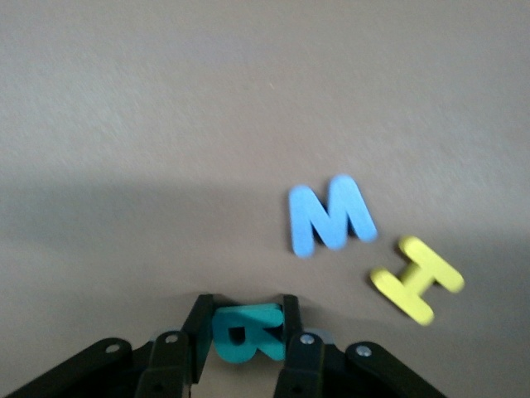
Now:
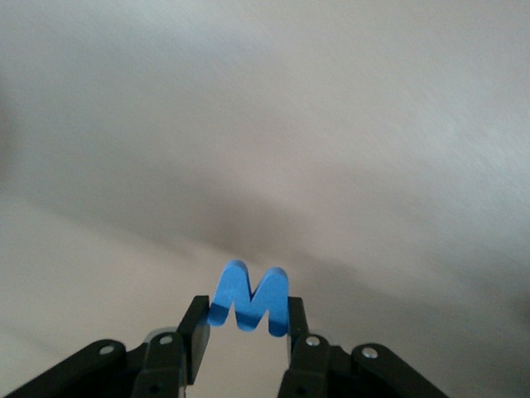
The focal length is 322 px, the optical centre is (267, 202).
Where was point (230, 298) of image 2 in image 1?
moved
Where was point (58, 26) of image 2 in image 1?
out of view
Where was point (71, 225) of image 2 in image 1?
out of view
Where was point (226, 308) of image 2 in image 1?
moved
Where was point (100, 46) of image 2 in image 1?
out of view
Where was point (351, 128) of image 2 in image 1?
out of view
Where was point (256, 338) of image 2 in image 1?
[92, 244]
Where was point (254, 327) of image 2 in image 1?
moved
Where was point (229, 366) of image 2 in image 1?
[72, 310]
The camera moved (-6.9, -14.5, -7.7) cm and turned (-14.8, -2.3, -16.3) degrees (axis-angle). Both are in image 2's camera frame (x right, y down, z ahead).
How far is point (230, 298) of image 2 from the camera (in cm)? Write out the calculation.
Match in image 1: it moved, so can't triangulate
Depth ≈ 14.1 cm
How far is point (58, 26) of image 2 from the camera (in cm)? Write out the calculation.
Match in image 1: out of view, so can't triangulate
Depth ≈ 19.2 cm
